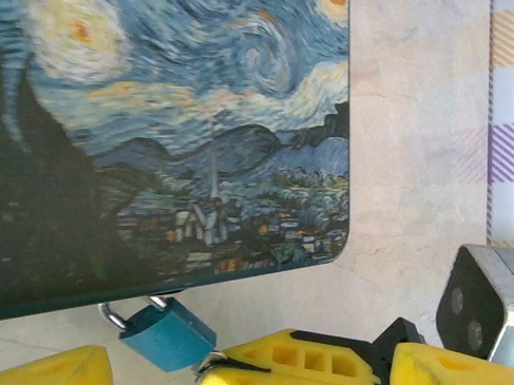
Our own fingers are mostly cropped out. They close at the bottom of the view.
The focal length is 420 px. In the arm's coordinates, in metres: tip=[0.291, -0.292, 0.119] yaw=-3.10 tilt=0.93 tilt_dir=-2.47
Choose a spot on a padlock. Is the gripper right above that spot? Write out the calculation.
Padlock: at (163, 332)
Where the gripper would land: (61, 309)
Offset right in the picture ≈ 0.013 m
Offset up in the picture ≈ -0.004 m
Picture right, in the arm's axes = (cos(yaw), sin(yaw)) = (cos(-3.10), sin(-3.10)) = (-0.999, -0.042)
Picture up, in the arm's axes = (-sin(yaw), cos(yaw)) = (0.042, -0.999)
Move = offset right * picture right + offset up * picture up = 0.013 * (-0.999, -0.042) + (-0.004) * (0.042, -0.999) = (-0.013, 0.003) m
Goal = tip + move = (0.291, -0.292) + (-0.013, 0.003) = (0.278, -0.289) m
Distance to move = sqrt((-0.013)^2 + 0.003^2) = 0.013 m
Lined up (within 0.02 m)? 0.013 < 0.02, so yes
